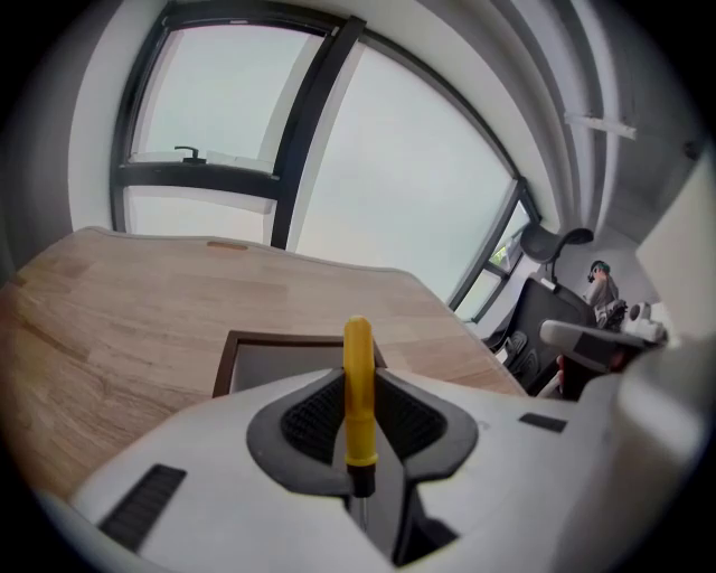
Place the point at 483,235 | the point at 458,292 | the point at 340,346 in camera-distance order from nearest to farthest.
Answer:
the point at 340,346, the point at 483,235, the point at 458,292

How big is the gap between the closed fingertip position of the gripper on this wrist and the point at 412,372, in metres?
0.20

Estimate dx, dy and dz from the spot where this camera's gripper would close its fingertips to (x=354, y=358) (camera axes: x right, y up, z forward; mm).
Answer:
(-10, 5, -2)

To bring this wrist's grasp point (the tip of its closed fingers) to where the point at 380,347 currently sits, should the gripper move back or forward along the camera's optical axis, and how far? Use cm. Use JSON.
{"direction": "forward", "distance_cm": 18.0}

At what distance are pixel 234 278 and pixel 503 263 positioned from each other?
99.12 inches

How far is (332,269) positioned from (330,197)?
507 mm

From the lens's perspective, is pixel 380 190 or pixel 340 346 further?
pixel 380 190

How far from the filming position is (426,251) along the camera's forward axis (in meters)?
1.18

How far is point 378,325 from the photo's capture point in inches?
13.39

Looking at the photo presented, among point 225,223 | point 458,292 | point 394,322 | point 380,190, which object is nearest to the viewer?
point 394,322

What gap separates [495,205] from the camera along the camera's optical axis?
1134 millimetres

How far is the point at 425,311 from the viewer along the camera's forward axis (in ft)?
1.50

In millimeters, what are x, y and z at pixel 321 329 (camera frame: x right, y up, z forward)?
(-60, -72, 277)

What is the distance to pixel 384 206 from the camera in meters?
0.90

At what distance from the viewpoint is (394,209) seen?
3.040ft

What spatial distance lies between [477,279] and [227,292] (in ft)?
6.51

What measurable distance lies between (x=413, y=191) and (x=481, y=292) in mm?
1568

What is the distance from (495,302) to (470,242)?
1.15 metres

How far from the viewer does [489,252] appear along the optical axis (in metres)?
1.30

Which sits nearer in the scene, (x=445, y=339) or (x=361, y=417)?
(x=361, y=417)

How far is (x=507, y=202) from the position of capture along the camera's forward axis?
1.12 meters

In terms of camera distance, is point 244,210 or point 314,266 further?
point 244,210

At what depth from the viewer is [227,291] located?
0.27 metres

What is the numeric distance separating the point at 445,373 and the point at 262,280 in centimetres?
41.2

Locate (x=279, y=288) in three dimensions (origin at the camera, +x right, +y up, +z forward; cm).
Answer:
(-15.9, -0.3, 32.7)

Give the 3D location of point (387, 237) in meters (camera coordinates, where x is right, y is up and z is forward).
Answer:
(0.189, 0.304, 1.019)

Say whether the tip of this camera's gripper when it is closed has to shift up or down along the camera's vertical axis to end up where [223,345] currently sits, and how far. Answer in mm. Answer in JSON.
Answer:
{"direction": "down", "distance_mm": 24}
